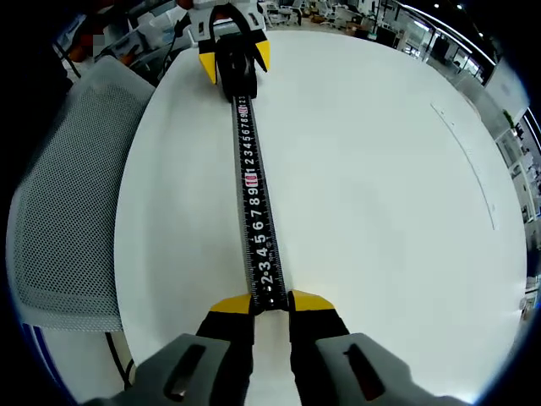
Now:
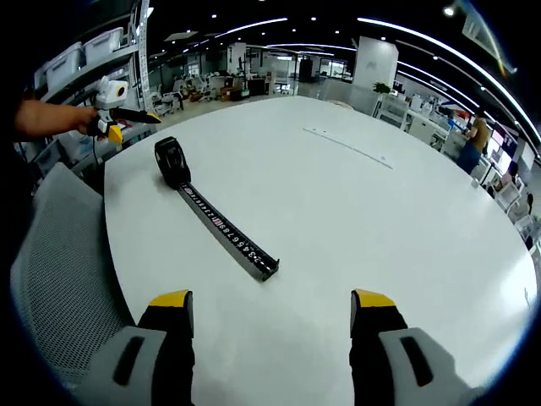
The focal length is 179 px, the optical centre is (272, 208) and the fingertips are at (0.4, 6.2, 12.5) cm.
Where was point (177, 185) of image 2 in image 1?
[231, 97]
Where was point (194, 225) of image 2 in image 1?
[226, 158]
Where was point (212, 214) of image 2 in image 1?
[252, 162]
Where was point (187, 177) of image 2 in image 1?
[251, 90]
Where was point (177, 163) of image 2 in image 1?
[236, 68]
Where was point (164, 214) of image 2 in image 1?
[204, 131]
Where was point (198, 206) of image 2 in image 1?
[240, 139]
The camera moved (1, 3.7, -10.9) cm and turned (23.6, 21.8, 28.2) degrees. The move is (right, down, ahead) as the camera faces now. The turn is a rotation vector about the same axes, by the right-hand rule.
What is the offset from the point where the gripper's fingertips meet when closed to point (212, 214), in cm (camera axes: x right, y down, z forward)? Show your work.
Match in image 1: (252, 162)
Lens distortion: small
Corrected for the turn = (252, 162) rotated by (-23.6, -21.8, -28.2) degrees = (175, 269)
Disparity in y = 269 - 214 = 55 px
Pixels from centre = 269 - 208 = 61 px
Depth = (focal length · move down - pixels from centre · move ahead) / disparity = (179 · 3.7 - 61 · (-10.9)) / 55 = (662.3 - (-664.9)) / 55 = 1327.2 / 55 = 24.1 cm
Right of the camera ≈ -8.5 cm
Down from the camera ≈ 0.8 cm
Offset = (right, down, depth) - fingertips = (-8.5, 0.8, 24.1) - (0.4, 6.2, 12.5) = (-8.9, -5.4, 11.6) cm
Between the fingers? no
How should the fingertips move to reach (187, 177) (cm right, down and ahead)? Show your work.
Match in image 1: (251, 90)
Lens distortion: noticeable, but triangulation still works here
Corrected for the turn = (251, 90) rotated by (-23.6, -21.8, -28.2) degrees = (147, 204)
Disparity in x = 147 - 187 = -40 px
Pixels from centre = 147 - 272 = -125 px
Depth = (focal length · move right - pixels from centre · move ahead) / disparity = (179 · 1 - (-125) · (-10.9)) / (-40) = (179 - 1362.5) / (-40) = -1183.5 / (-40) = 29.6 cm
Right of the camera ≈ -15.6 cm
Down from the camera ≈ -5.7 cm
Offset = (right, down, depth) - fingertips = (-15.6, -5.7, 29.6) - (0.4, 6.2, 12.5) = (-16.0, -11.9, 17.1) cm
Between the fingers? no
